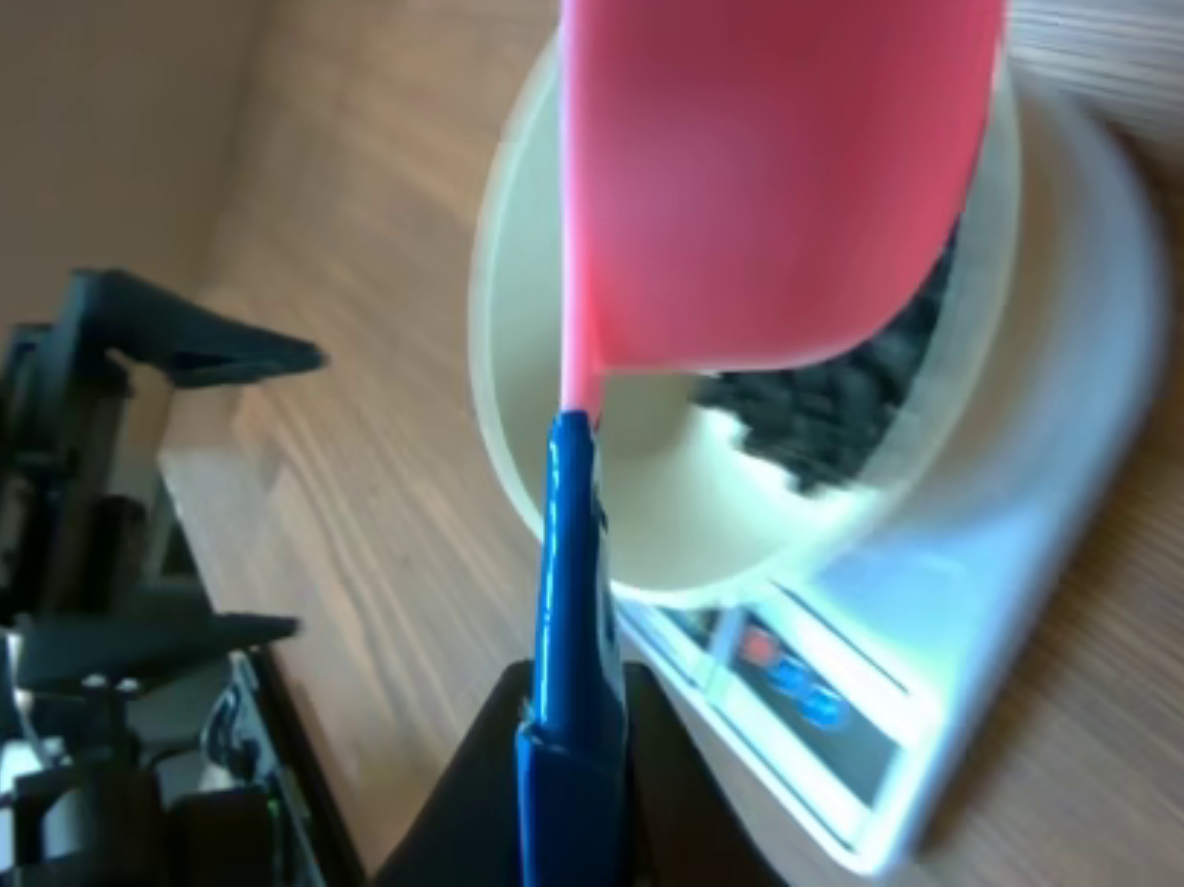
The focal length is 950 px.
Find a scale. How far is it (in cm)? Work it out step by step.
Position in the image: (842, 673)
Endpoints: (745, 758), (1150, 215)
Size in the image = √((1150 − 745)² + (758 − 215)²) = 677 px
Actual size ≈ 19.7 cm
Distance = focal length × actual size ÷ size in the image = 950 × 19.7 ÷ 677 = 27.6 cm
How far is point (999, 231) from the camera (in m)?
0.161
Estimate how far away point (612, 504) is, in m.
0.269
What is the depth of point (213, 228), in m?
0.924
